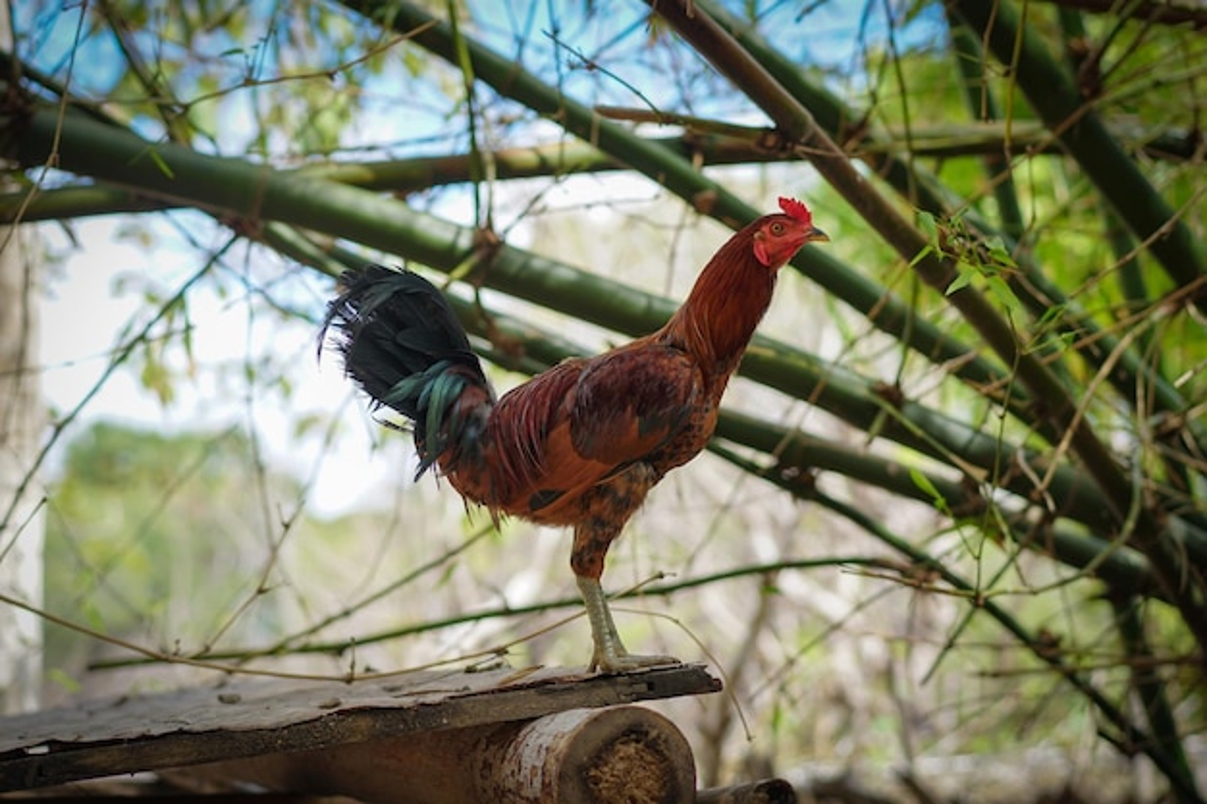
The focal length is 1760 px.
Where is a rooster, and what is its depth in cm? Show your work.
Position in the image: (567, 403)
Opposite edges: (375, 403), (737, 365)
Apparent size = sqrt((737 - 375)**2 + (403 - 365)**2) = 364 px
Real size ~ 31.0 cm
Distance = focal length * real size / apparent size = 1760 * 31.0 / 364 = 149.9 cm
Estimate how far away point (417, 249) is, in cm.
168.7
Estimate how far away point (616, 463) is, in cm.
146.3
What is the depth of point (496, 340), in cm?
176.4
